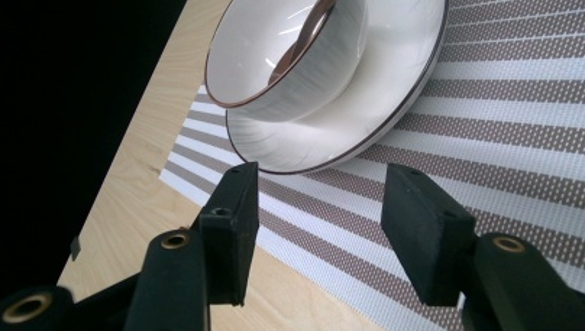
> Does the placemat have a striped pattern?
Yes, it does.
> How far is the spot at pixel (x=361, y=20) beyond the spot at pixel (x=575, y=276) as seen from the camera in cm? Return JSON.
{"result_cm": 5.2}
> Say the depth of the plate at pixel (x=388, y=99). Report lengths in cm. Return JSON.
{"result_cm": 19.3}
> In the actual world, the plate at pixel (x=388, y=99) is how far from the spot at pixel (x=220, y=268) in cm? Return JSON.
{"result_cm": 15.5}
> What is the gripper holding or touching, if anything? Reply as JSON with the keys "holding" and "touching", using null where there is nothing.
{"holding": null, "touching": null}
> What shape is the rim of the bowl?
Round
